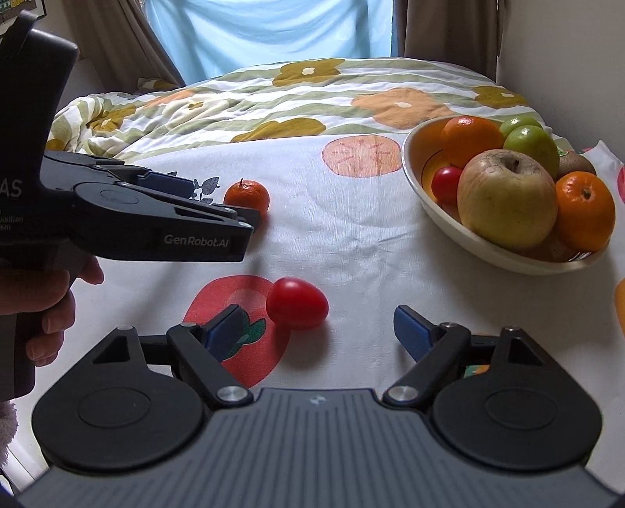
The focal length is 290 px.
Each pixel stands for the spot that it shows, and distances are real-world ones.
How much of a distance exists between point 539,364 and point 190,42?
1.78 m

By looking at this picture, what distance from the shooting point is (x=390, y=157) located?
274 millimetres

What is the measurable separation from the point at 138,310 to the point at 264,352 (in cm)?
10.9

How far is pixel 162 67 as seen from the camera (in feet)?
4.14

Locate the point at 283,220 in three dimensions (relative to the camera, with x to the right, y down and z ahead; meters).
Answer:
(-0.026, -0.016, 0.232)

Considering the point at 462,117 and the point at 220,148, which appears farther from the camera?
the point at 220,148

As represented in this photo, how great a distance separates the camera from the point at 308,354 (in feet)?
0.52

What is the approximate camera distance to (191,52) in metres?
1.26

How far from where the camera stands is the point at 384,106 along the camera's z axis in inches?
29.23

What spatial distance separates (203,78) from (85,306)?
1.61 meters

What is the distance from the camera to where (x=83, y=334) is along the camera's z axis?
17.4 cm

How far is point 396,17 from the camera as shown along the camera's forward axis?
1.06 metres

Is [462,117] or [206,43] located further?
[206,43]

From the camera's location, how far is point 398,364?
0.15 metres

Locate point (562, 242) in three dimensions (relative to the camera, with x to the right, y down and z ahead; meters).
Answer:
(0.169, 0.001, 0.146)

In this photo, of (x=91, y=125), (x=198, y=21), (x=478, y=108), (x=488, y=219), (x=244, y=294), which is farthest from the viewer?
(x=198, y=21)

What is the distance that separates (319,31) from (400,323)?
5.091ft
